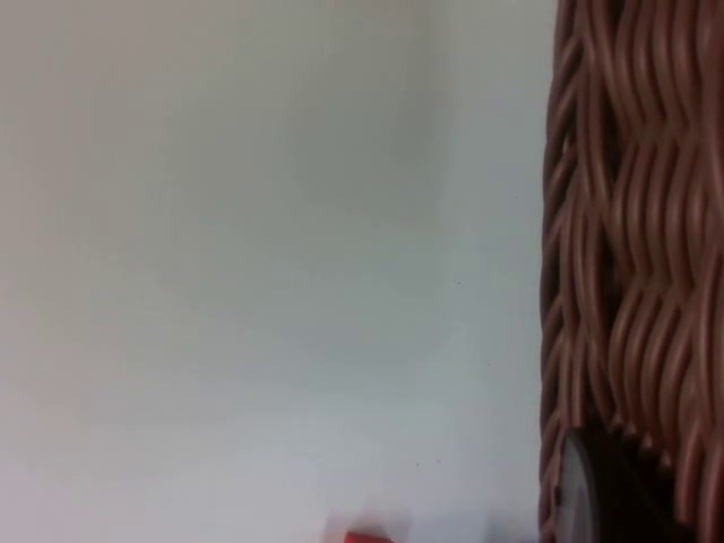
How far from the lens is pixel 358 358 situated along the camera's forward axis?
1.157ft

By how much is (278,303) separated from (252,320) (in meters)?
0.01

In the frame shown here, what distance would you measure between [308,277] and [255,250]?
0.097 ft

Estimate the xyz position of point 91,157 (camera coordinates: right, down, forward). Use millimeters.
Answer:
(-116, -53, 294)

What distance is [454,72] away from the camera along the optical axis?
36.2 cm

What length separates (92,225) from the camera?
29.7 cm

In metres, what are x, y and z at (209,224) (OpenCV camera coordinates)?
(-0.071, -0.027, 0.317)

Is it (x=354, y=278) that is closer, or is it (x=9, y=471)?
(x=9, y=471)

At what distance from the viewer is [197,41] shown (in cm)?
30.8

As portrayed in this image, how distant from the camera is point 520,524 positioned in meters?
0.40

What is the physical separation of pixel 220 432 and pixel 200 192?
0.11m

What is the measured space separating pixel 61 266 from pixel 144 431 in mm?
81

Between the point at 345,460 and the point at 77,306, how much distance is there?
5.89 inches

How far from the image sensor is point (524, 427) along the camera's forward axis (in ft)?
1.31

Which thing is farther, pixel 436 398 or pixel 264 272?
pixel 436 398

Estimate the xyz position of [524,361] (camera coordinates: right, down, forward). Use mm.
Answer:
(90, 44, 394)

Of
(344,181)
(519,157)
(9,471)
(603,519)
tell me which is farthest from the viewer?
(519,157)

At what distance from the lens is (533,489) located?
404mm

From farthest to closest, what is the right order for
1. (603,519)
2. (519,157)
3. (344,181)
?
1. (519,157)
2. (344,181)
3. (603,519)

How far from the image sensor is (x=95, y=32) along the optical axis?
29.1 cm

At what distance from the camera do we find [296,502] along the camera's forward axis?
346 millimetres

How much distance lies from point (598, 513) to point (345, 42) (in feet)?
0.91

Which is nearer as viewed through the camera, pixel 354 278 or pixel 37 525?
pixel 37 525
